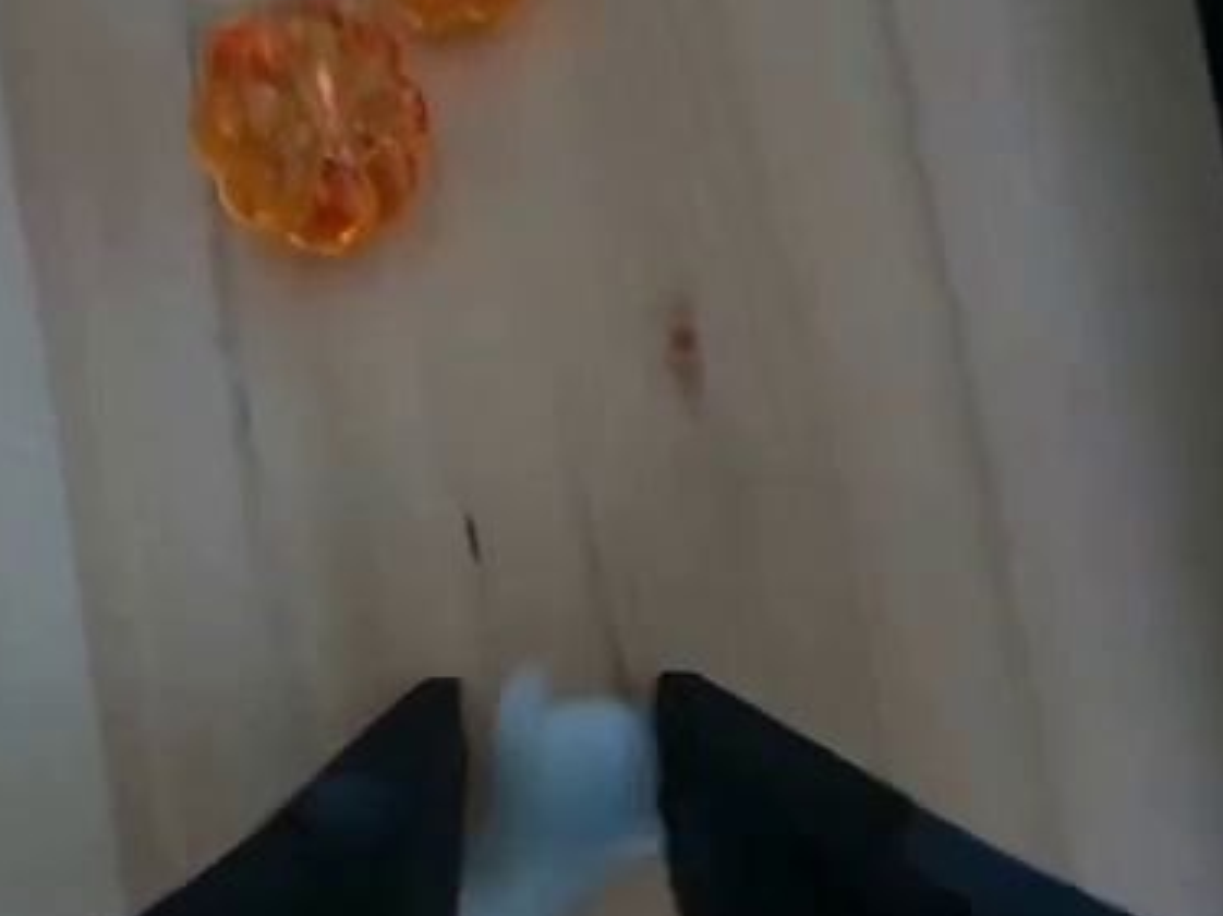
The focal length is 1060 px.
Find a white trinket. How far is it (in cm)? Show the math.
Pixel: (551, 803)
Edge pixels: (479, 827), (629, 860)
Size in the image = sqrt((629 - 479)^2 + (860 - 827)^2) = 154 px
Actual size: about 1.4 cm
Distance from the camera = focal length * actual size / size in the image = 1060 * 1.4 / 154 = 9.6 cm
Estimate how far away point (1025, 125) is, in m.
0.10
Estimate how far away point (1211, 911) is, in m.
0.10
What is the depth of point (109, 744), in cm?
9.7
